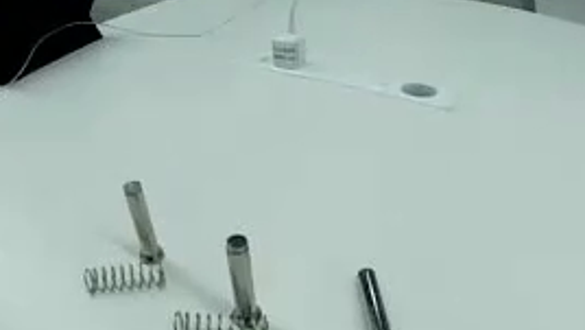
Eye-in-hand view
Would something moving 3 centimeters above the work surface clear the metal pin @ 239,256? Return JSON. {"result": false}
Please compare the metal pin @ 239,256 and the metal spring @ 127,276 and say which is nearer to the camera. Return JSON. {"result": "metal pin"}
